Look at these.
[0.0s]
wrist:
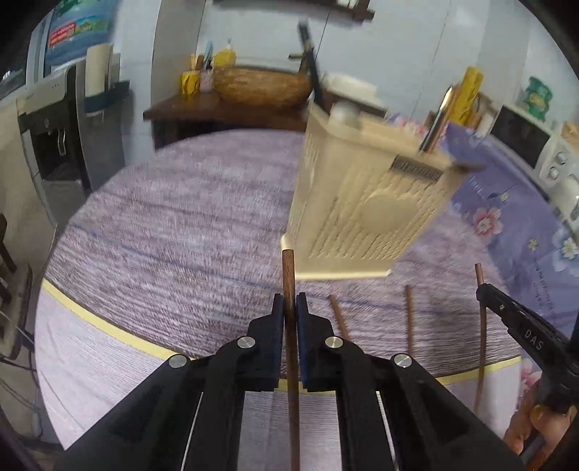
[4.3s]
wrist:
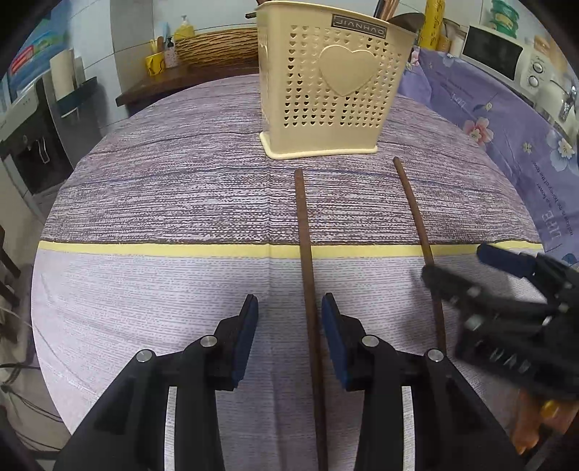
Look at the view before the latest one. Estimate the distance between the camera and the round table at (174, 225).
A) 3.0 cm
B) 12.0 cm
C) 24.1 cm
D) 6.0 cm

C

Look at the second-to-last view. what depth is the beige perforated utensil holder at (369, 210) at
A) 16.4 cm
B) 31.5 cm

A

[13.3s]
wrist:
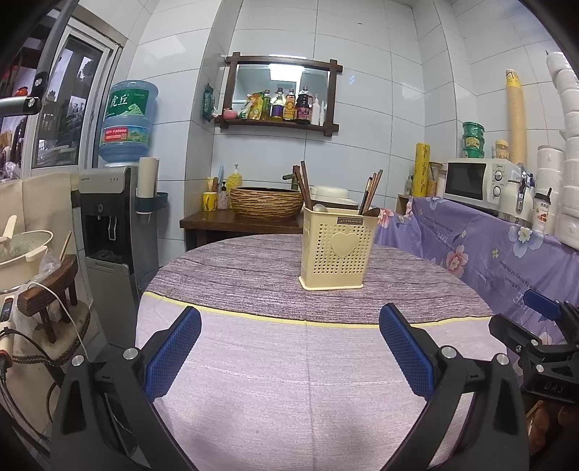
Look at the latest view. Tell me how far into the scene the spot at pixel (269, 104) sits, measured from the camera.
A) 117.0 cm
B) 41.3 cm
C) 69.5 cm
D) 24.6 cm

A

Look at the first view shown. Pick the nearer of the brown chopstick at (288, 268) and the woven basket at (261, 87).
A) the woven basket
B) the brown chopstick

B

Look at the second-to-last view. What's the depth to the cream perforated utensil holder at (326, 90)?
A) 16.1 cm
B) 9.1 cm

A

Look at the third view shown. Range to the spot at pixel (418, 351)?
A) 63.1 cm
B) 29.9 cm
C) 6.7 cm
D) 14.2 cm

C

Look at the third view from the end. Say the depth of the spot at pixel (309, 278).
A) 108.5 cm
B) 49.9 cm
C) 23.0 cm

C

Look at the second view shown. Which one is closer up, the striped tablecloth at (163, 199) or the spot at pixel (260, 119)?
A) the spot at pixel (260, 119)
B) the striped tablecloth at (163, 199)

B

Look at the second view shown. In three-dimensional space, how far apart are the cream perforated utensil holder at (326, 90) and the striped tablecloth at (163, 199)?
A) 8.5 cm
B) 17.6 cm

B

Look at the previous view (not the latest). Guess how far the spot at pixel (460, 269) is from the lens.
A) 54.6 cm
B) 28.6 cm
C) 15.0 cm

C

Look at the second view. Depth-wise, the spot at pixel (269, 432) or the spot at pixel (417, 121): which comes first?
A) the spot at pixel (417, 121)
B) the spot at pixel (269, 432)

B

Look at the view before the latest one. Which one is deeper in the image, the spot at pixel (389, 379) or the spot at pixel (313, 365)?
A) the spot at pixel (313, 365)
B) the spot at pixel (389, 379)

A

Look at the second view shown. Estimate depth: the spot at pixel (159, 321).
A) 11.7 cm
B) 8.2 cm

A

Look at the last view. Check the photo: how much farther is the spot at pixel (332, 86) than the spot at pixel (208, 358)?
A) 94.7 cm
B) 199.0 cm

A

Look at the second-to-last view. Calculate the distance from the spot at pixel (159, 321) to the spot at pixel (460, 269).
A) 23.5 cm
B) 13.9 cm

A

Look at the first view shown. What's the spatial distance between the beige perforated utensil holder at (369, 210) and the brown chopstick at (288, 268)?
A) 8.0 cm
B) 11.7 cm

A

